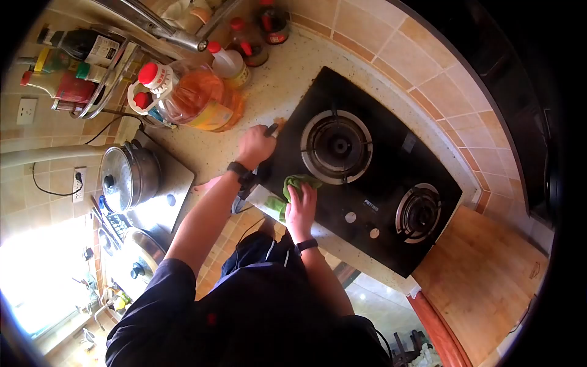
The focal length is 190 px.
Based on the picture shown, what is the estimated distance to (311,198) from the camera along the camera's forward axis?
0.527 metres

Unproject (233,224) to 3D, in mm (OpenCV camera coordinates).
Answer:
(-320, 331, 1431)

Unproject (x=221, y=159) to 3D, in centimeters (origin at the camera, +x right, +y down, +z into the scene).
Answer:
(-16.8, -7.4, 58.9)

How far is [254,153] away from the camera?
428 millimetres

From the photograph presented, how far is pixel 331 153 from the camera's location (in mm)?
512

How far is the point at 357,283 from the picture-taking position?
4.407 feet

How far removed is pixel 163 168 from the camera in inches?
22.73

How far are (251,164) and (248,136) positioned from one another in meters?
0.075

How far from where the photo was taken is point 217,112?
16.28 inches

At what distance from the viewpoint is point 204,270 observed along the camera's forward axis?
1501mm

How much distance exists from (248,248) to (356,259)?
38.9 centimetres

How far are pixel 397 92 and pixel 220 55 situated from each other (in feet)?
1.799

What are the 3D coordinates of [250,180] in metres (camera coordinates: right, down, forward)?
(-0.056, -0.004, 0.454)

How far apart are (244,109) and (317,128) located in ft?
0.776

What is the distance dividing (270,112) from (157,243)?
24.50 inches

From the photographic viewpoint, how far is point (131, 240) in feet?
1.882

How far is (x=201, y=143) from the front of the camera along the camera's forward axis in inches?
23.55
